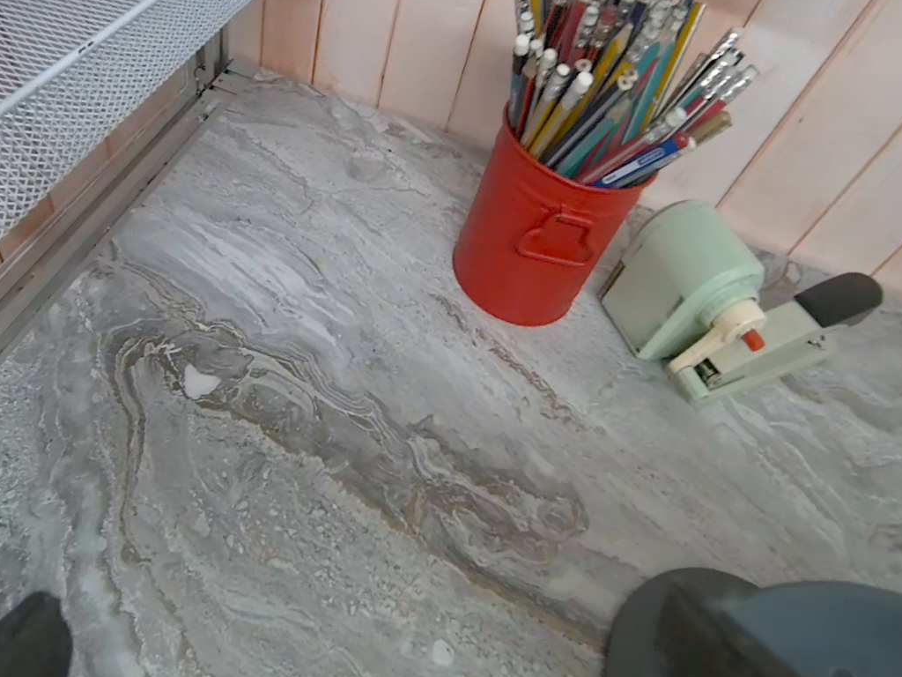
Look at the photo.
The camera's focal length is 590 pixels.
1. From fingertips to the mint sharpener at (696,285), what's the distance?
around 0.315 meters
